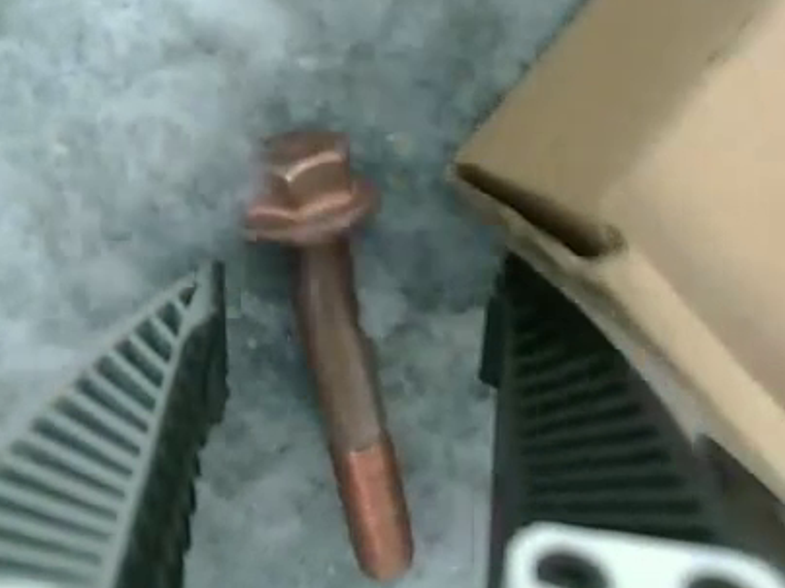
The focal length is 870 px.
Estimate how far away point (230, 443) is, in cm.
13.1
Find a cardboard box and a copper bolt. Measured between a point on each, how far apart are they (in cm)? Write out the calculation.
Cardboard box: pixel (710, 117), depth ≈ 13.7 cm
Copper bolt: pixel (331, 350), depth ≈ 12.4 cm
Difference in the image plane ≈ 6.8 cm
Depth difference = 13.7 − 12.4 = 1.3 cm
Distance = √(difference in the image plane² + depth difference²) = √(6.8² + 1.3²) = 6.9 cm
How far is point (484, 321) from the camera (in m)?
0.12
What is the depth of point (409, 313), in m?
0.13
